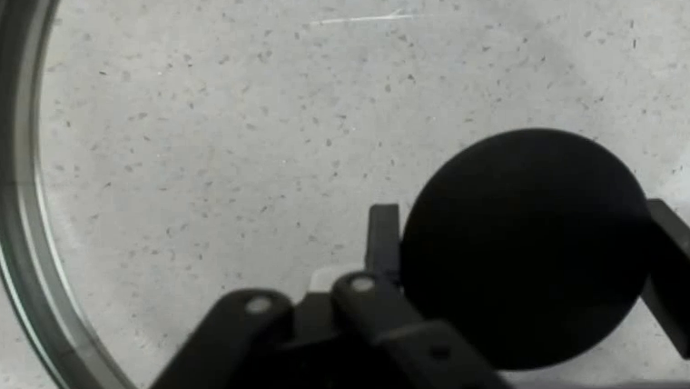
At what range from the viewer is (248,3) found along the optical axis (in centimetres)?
26.0

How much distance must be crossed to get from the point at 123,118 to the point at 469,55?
145 millimetres

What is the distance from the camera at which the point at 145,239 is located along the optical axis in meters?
0.303

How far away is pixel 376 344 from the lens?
0.101 meters

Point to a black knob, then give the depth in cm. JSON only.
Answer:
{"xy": [526, 165], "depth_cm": 14.5}

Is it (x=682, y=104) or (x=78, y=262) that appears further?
(x=78, y=262)

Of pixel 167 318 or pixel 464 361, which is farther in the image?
pixel 167 318

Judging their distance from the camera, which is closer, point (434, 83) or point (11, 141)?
point (11, 141)

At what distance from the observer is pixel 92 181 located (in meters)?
0.291

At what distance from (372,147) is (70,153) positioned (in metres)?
0.126

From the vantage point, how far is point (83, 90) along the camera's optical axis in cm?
27.5

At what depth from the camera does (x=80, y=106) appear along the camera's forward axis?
0.278 meters

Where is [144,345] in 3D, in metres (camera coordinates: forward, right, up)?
(0.325, -0.094, -0.071)

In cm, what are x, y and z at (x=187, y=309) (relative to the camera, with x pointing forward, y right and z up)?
(31.7, -7.3, -5.3)

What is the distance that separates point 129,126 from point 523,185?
189mm

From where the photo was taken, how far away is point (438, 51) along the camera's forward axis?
267 mm

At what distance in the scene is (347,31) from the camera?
26.4cm

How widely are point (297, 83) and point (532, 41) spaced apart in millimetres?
98
